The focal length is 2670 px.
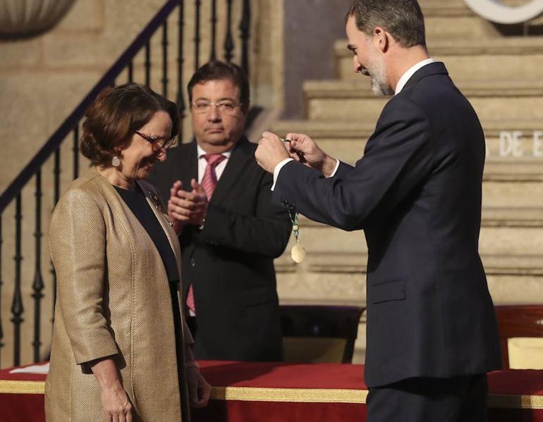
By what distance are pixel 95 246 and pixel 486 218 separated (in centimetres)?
575

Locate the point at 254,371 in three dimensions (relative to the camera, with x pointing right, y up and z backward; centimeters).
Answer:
(-4, -41, -681)

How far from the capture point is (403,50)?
5.52 meters

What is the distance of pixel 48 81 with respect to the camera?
1453 centimetres

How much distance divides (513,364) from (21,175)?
3.29 metres

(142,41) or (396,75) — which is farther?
(142,41)

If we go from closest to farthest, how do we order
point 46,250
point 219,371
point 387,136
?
point 387,136
point 219,371
point 46,250

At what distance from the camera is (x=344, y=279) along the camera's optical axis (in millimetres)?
11186

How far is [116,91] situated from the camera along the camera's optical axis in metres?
5.95

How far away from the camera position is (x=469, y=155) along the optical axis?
5.44 meters

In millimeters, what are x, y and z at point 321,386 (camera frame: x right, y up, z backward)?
(119, -415, -6320)

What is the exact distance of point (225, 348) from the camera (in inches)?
310

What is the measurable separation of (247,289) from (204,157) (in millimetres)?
535

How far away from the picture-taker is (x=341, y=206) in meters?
5.34

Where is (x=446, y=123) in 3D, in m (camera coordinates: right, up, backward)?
(0.35, 0.18, -5.37)

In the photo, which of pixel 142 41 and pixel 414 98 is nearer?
pixel 414 98

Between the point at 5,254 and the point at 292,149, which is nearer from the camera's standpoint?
the point at 292,149

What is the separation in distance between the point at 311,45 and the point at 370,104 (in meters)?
1.38

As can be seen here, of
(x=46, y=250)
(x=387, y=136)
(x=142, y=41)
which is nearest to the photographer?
(x=387, y=136)

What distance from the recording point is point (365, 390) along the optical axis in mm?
6179

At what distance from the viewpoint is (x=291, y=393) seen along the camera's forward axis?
629cm

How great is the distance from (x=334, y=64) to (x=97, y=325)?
8741 millimetres

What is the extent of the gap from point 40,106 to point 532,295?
4.48 m
